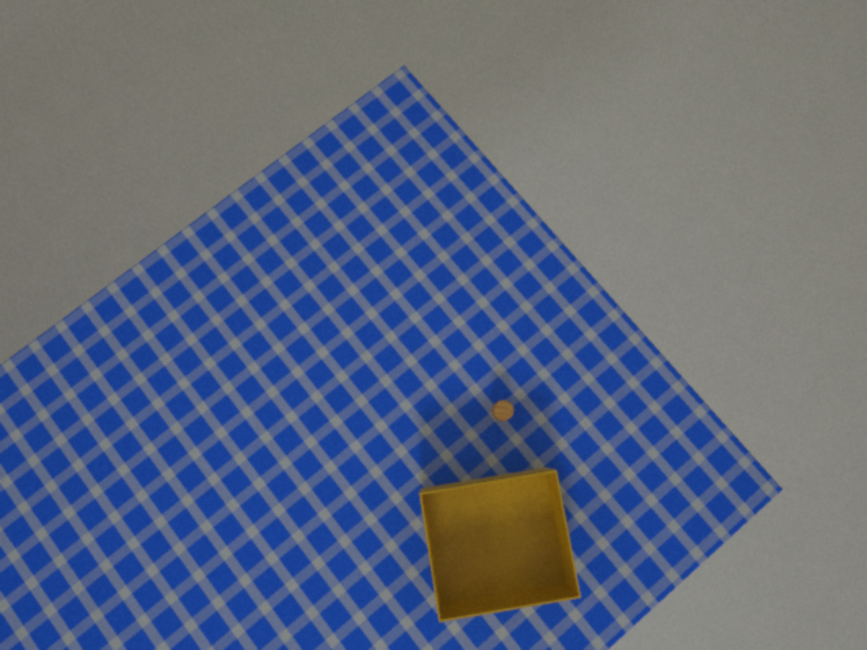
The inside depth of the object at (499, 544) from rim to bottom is 6 centimeters.
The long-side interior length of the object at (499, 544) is 13 centimeters.
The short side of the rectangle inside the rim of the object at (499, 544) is 12 centimeters.
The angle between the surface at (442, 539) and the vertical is 90 degrees.
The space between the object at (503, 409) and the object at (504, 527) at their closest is 6 centimeters.
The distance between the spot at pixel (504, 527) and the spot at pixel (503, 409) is 13 centimeters.
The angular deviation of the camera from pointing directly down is 10 degrees.
